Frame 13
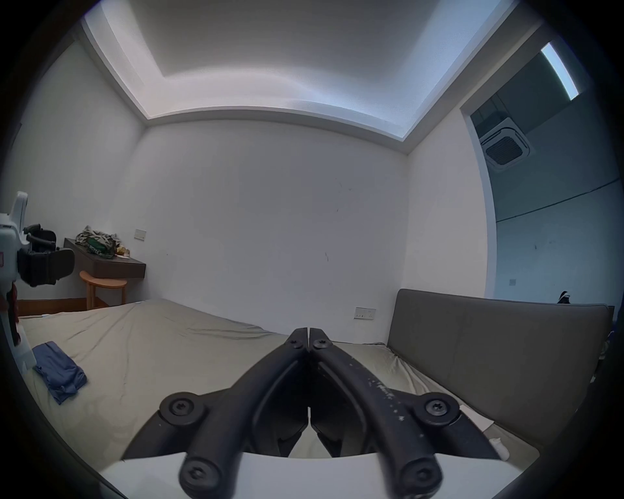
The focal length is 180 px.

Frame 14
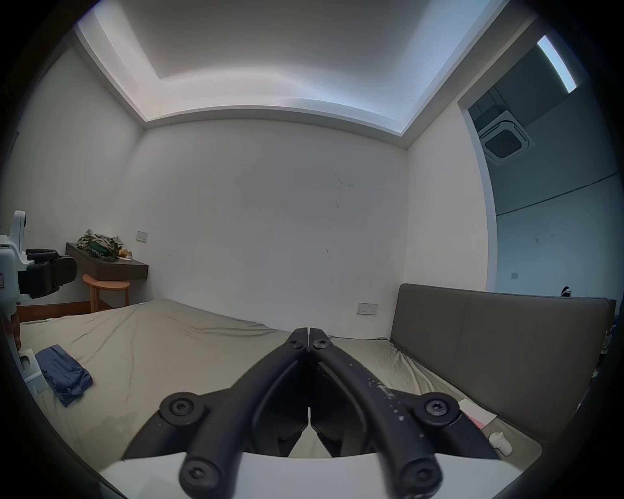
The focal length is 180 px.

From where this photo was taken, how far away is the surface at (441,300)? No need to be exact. About 3ft
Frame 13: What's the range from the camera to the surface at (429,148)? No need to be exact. About 4ft
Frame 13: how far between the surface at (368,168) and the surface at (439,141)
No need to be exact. About 2ft
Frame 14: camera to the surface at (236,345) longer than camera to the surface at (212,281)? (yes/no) No
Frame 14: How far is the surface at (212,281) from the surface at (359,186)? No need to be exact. About 5ft
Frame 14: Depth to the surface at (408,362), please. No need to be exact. About 3ft
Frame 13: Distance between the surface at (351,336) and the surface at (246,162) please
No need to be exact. About 6ft
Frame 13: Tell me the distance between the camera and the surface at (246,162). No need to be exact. About 5ft
